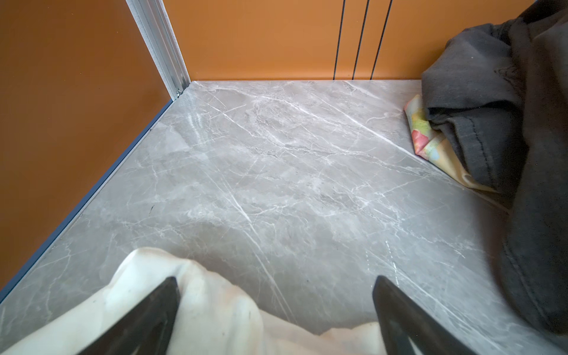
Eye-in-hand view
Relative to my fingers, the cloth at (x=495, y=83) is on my right.
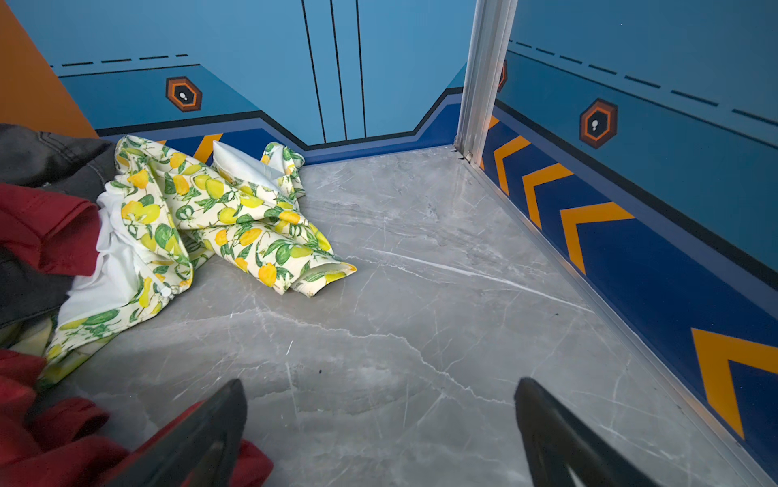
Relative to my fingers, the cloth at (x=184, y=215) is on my left.
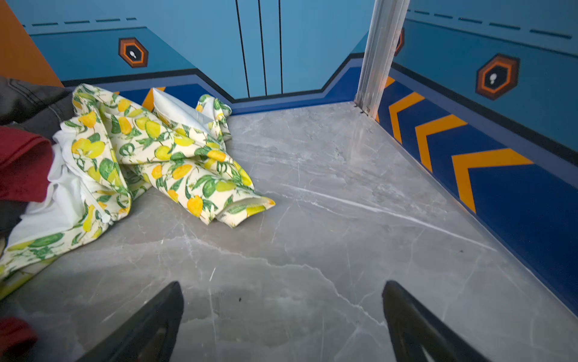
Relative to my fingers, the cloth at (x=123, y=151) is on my left.
